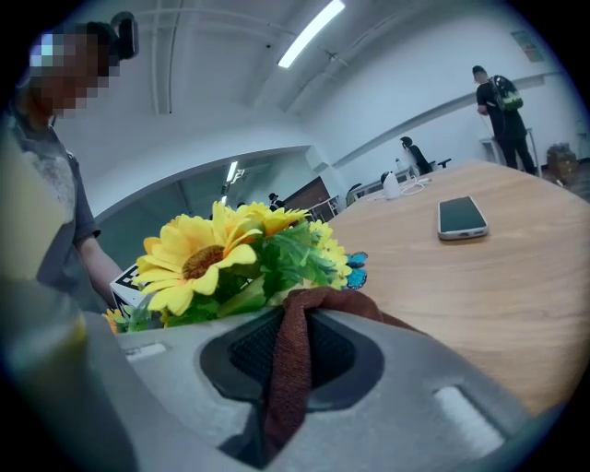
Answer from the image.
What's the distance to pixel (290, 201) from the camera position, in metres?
About 4.781 metres
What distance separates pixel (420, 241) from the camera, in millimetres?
About 193 millimetres
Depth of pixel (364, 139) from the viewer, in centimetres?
About 231.4 centimetres
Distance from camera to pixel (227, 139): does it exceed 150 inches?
No
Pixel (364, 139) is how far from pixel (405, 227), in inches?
About 120.3 inches
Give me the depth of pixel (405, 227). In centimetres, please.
About 26.4 centimetres
